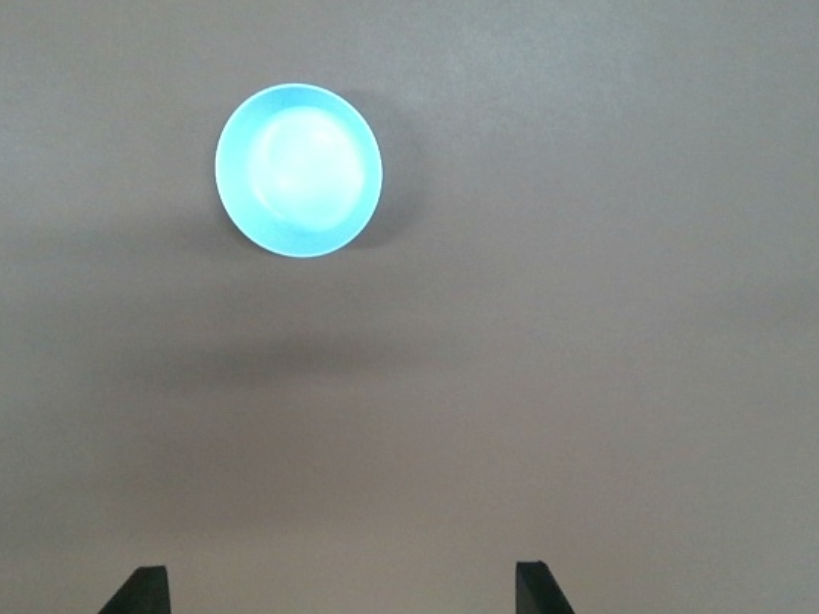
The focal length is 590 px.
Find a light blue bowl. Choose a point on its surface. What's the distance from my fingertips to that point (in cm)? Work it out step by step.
Where the fingertips would meet: at (343, 573), depth ≈ 16.4 cm
Light blue bowl: at (298, 160), depth ≈ 44.6 cm
Forward = object depth - fingertip depth = 44.6 - 16.4 = 28.2 cm
Right of the fingertips ≈ -5.3 cm
Down from the fingertips ≈ -21.1 cm
Straight-line distance = sqrt(forward^2 + right^2 + down^2) = sqrt(28.2^2 + (-5.3)^2 + (-21.1)^2) = 35.6 cm
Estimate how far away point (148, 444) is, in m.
0.543
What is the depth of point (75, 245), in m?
0.480
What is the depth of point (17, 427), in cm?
54.0
